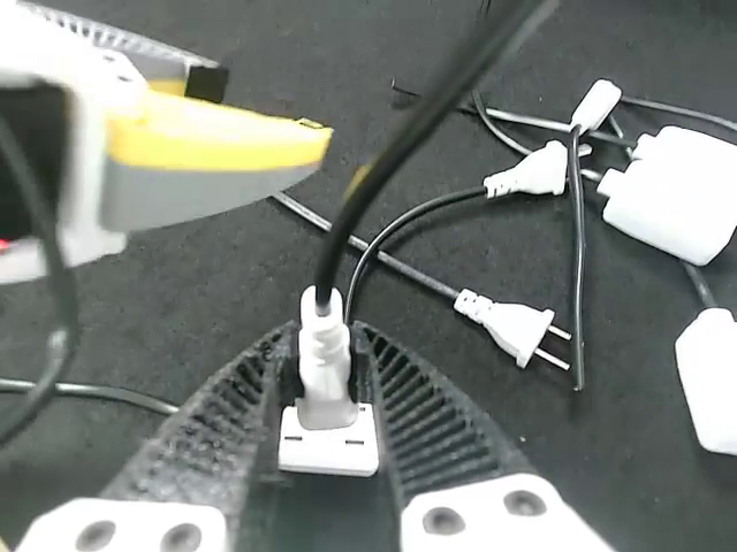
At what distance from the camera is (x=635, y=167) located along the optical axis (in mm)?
250

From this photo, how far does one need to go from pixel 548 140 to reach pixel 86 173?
0.770ft

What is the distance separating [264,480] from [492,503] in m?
0.040

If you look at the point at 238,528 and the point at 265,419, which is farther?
the point at 265,419

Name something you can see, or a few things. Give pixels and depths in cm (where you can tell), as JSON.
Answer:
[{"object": "flat white block", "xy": [329, 439]}, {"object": "white plug", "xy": [325, 369], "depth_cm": 12.5}, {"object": "loose plug", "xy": [511, 327], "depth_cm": 21.5}]

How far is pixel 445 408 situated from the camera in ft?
0.334

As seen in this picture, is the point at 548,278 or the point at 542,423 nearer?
the point at 542,423

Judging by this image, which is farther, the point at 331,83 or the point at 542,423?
the point at 331,83

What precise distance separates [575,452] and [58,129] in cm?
19.7

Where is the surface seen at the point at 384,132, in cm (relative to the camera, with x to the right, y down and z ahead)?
(1.2, -7.4, 28.5)

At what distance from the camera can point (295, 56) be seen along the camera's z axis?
0.319m

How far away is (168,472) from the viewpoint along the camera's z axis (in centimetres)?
8.5

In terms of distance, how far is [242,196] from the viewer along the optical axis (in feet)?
0.429

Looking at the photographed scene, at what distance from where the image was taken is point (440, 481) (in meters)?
0.086

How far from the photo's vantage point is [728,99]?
0.288m

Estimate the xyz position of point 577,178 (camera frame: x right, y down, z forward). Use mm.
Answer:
(102, -43, 249)

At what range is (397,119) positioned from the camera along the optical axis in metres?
0.290

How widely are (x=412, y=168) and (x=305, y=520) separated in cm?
17.2
